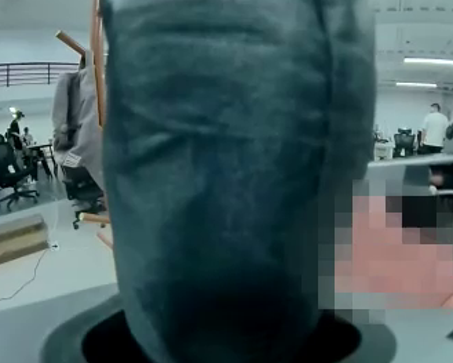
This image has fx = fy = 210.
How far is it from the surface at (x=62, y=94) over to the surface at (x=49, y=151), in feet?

13.5

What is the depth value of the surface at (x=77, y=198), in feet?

6.4

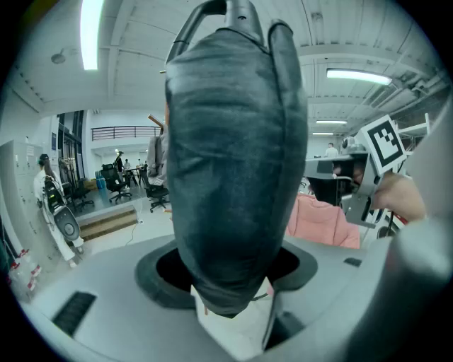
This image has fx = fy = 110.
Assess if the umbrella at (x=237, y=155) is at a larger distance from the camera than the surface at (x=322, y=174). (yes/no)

no

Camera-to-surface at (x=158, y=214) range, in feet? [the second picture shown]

6.2

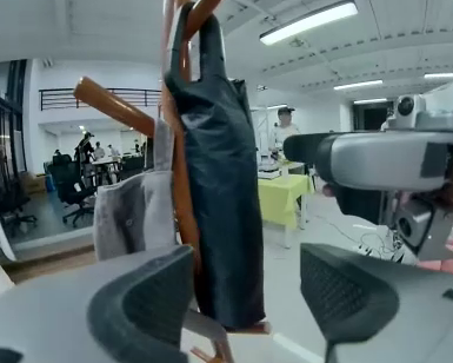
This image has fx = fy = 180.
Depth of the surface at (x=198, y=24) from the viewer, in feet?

0.4

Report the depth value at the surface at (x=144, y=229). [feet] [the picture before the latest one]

4.6

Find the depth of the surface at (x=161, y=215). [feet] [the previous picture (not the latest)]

6.2

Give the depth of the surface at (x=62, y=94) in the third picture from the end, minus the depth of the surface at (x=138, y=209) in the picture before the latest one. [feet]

-5.3

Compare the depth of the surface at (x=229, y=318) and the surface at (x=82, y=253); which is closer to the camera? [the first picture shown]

surface at (x=229, y=318)

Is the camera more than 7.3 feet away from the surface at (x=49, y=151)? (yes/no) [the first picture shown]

yes

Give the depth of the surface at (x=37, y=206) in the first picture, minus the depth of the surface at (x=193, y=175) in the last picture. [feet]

5.8

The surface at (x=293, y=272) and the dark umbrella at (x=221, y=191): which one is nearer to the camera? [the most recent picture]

dark umbrella at (x=221, y=191)

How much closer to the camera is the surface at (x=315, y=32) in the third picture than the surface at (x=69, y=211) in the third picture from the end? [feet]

1.4

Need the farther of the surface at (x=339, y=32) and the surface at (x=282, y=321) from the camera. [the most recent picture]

surface at (x=339, y=32)

